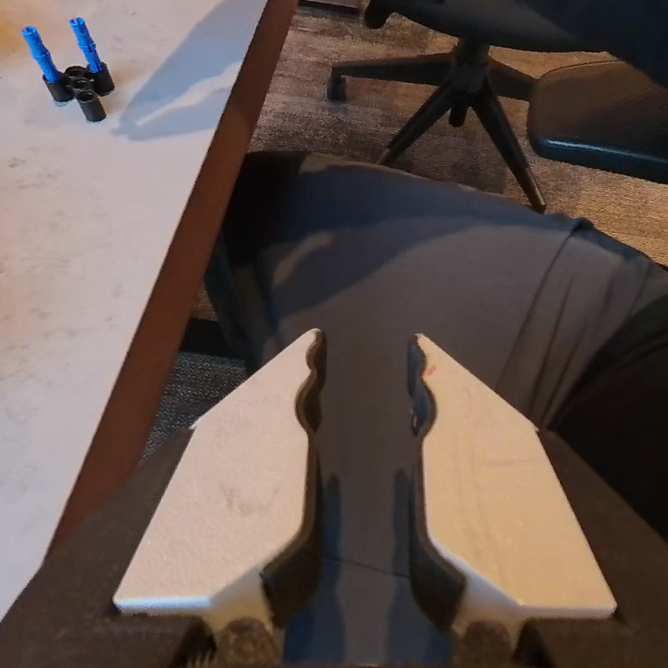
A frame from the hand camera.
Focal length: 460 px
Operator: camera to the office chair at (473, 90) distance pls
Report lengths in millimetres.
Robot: Approximately 993 millimetres.
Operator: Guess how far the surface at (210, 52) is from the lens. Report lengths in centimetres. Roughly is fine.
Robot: The depth is 22 centimetres.
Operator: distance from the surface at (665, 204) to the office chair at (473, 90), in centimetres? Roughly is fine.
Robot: Estimated: 59 centimetres.
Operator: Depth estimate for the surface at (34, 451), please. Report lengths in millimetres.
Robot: Close to 127 millimetres.
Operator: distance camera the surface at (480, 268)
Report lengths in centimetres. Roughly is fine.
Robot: It's roughly 28 centimetres from the lens.
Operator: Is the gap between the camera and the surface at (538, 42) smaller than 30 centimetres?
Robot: nope
